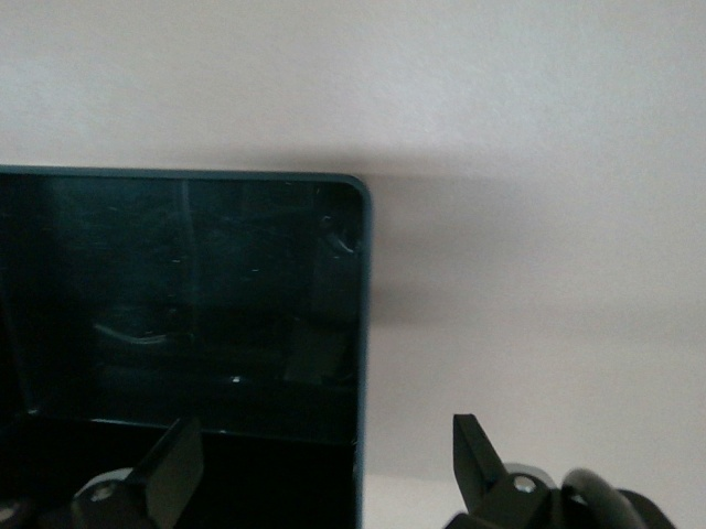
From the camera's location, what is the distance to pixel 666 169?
0.272m

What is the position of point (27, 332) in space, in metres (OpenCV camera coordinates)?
(-0.283, 0.057, 0.364)

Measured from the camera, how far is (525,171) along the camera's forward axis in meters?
0.282

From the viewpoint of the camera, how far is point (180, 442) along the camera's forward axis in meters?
0.131

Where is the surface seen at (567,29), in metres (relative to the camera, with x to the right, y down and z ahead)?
(0.128, -0.143, 0.255)

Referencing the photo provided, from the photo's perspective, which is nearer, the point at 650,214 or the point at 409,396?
the point at 650,214

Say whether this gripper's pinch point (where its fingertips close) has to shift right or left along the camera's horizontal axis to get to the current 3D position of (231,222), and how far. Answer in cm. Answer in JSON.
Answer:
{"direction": "left", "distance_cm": 8.1}

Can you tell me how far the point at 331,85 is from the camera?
28.0cm

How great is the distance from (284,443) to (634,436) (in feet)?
0.914

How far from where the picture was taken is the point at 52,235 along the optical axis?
13.17 inches

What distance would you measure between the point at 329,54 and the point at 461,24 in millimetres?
84

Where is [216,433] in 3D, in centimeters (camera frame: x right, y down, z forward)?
(-11.9, 14.3, 36.3)

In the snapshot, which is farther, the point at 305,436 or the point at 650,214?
the point at 305,436

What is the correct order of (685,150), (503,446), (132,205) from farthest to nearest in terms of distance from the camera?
(503,446)
(132,205)
(685,150)

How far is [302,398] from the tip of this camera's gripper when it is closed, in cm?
19.4

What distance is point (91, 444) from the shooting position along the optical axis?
351mm

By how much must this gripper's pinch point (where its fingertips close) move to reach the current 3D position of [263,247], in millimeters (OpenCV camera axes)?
(-58, -74, 152)

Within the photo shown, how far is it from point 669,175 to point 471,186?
12.5 cm

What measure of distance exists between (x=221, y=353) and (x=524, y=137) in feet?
0.912

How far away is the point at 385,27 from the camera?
0.874 ft

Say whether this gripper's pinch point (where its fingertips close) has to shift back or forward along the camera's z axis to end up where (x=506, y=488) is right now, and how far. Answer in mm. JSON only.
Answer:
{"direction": "back", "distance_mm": 62}

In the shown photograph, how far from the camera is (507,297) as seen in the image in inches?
12.15

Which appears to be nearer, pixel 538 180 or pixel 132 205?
pixel 538 180

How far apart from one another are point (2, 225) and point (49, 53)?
0.460 ft

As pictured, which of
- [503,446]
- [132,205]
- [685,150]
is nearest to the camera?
[685,150]

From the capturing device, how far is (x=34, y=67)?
0.980 ft

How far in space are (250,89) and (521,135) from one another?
18.2 centimetres
